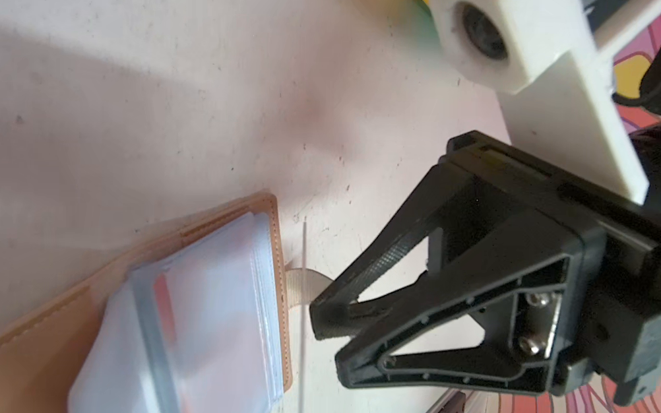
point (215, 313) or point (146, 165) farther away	point (215, 313)
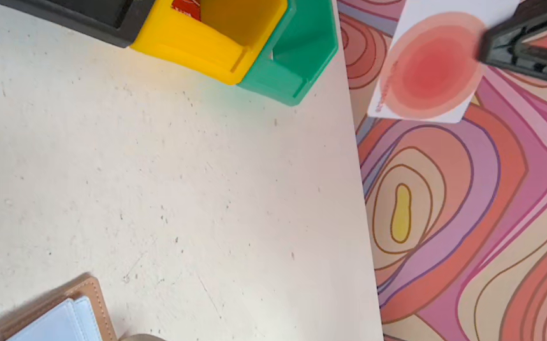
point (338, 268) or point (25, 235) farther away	point (338, 268)
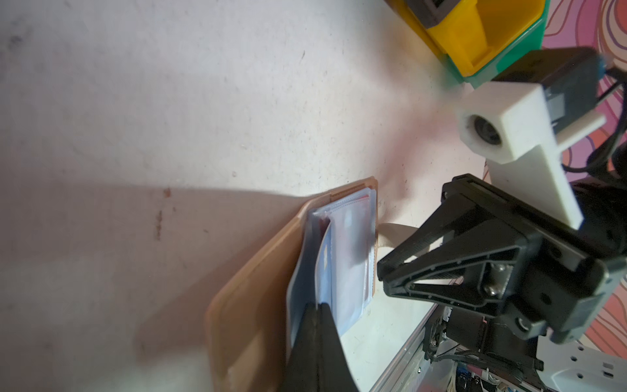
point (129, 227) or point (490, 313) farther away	point (490, 313)
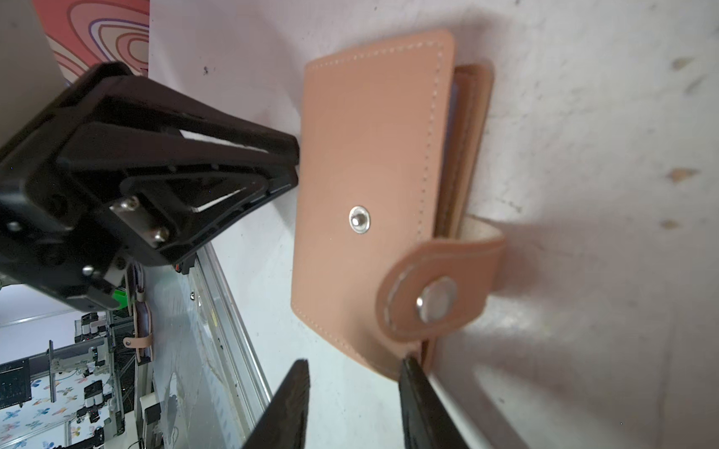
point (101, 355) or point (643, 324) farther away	point (101, 355)
